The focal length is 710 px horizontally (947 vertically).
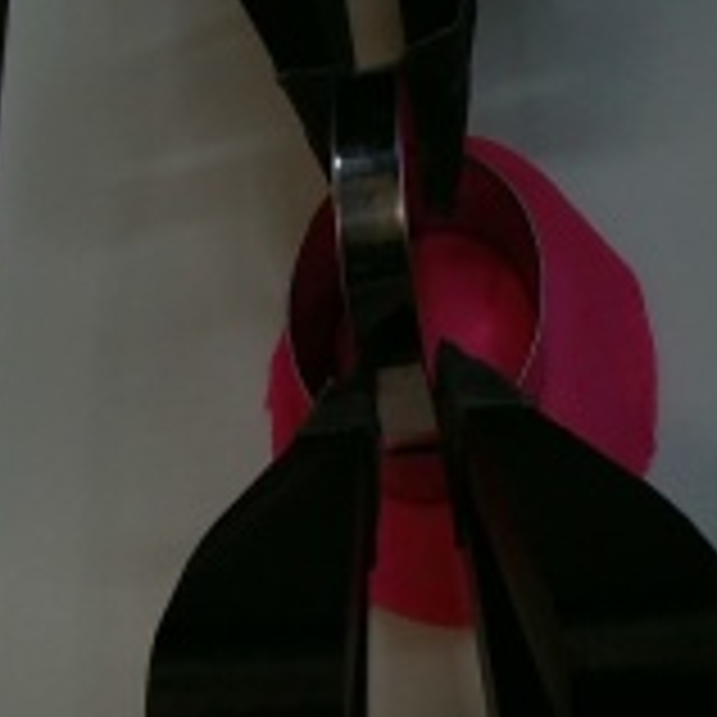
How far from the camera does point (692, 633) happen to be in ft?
0.235

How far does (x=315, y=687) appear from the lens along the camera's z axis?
0.071 m

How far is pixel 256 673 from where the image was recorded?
0.235 ft

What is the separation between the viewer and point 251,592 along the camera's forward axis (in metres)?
0.081

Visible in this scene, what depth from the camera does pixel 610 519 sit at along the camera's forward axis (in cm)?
8.9

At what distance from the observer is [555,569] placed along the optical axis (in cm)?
8.1

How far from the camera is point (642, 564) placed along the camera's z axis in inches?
3.17

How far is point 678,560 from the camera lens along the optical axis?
0.080 m
